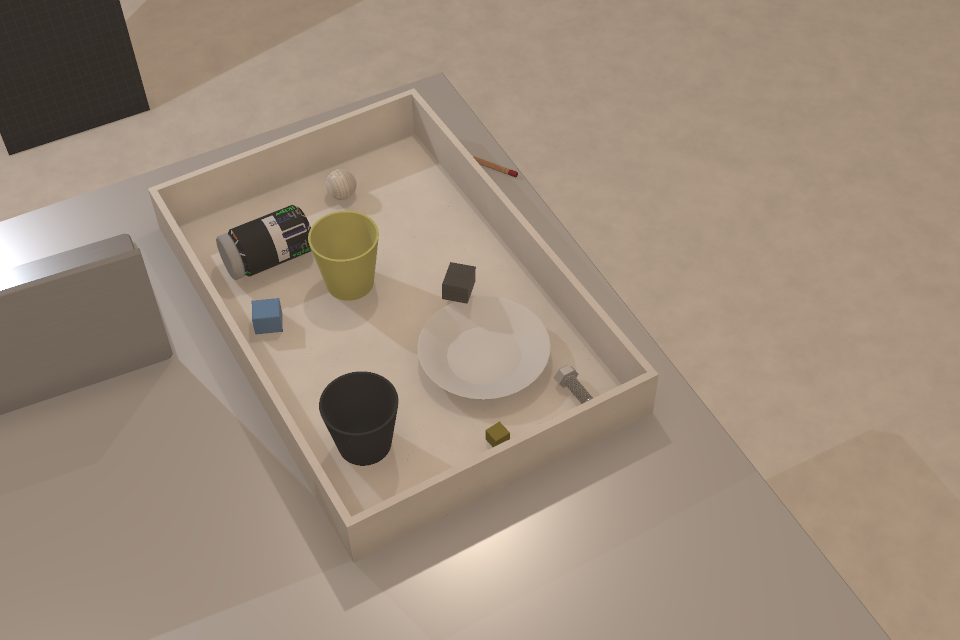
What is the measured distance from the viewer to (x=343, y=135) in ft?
5.812

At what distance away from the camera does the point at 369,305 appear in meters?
1.624

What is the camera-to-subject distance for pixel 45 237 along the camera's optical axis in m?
1.718

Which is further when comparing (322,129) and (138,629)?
(322,129)

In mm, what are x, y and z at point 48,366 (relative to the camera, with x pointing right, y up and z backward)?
(-509, -55, -1486)

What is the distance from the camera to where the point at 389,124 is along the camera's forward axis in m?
1.803

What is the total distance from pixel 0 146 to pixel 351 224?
156.1 centimetres

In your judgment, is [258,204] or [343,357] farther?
[258,204]

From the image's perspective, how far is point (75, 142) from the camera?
2858 millimetres

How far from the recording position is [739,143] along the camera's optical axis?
2.819 metres

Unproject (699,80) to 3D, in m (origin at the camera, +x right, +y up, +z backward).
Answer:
(0.517, 0.564, -2.964)

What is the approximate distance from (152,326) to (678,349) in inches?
47.79

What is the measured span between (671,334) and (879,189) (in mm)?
630

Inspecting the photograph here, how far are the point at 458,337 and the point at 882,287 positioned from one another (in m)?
1.271

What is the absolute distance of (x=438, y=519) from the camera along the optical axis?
4.649ft

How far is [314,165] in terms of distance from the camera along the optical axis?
178.2 cm

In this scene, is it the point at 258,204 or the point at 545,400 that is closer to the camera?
the point at 545,400
